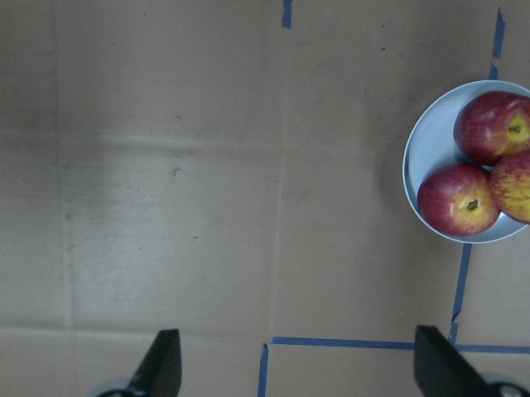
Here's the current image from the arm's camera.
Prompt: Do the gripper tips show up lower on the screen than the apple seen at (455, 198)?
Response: Yes.

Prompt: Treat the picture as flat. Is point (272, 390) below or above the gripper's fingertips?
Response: Point (272, 390) appears below the gripper's fingertips in the picture.

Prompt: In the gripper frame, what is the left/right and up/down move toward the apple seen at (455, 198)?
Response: The alignment correction needed for the apple seen at (455, 198) in the end effector's frame is 178 mm to the right and 38 mm up.

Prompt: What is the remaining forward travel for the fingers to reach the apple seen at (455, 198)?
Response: In the pointing direction, the distance still to close between the jaws and the apple seen at (455, 198) is 229 mm.

